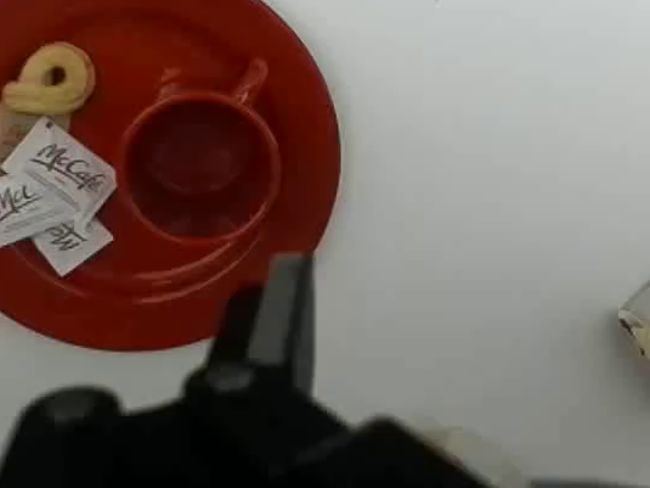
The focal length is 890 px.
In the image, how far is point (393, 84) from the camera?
0.591 metres

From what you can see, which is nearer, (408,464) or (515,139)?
(408,464)

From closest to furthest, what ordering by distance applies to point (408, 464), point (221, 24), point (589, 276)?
1. point (408, 464)
2. point (221, 24)
3. point (589, 276)

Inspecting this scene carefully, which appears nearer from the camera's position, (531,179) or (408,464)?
(408,464)

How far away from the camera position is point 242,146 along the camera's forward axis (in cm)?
57.0

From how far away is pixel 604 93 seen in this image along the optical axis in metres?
0.612

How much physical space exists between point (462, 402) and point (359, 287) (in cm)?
12.4

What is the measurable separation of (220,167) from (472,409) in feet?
0.887

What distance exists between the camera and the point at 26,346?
24.25 inches

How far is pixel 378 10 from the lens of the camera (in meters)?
0.572

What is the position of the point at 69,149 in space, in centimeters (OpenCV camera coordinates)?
(-15.6, -5.9, 55.8)

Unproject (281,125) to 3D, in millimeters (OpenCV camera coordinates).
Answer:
(-27, -76, 570)

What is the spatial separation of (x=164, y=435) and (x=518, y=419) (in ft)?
1.978

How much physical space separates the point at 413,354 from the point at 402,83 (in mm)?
200

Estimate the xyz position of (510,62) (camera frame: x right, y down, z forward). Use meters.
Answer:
(0.127, -0.124, 0.595)

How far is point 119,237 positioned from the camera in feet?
1.899

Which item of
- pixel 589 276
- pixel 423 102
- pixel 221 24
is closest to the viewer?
pixel 221 24

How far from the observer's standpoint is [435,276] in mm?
642

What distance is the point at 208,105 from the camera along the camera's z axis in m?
0.549

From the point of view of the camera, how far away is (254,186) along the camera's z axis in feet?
1.876

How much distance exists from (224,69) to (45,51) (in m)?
0.105

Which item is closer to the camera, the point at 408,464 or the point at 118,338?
the point at 408,464

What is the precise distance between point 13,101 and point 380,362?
0.305 meters
